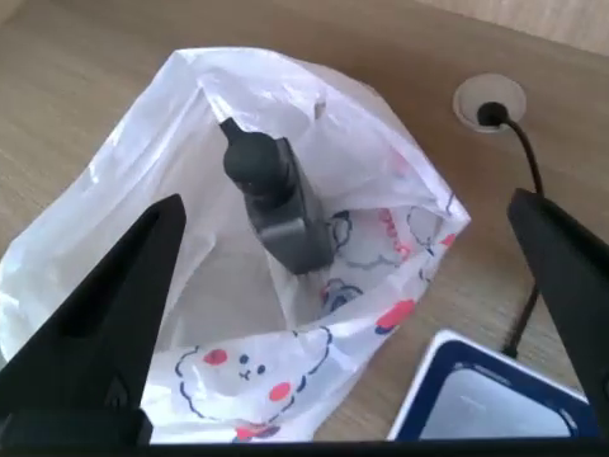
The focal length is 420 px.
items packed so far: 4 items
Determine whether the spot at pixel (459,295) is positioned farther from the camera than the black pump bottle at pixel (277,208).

Yes.

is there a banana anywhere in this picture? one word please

no

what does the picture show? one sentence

a dark object sits in an open white plastic bag with cartoon prints on a wooden surface, with a black cable and a blue and white object off to the right and dark gripper fingers at the sides.

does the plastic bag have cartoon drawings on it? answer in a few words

yes, it does

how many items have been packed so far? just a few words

4 items

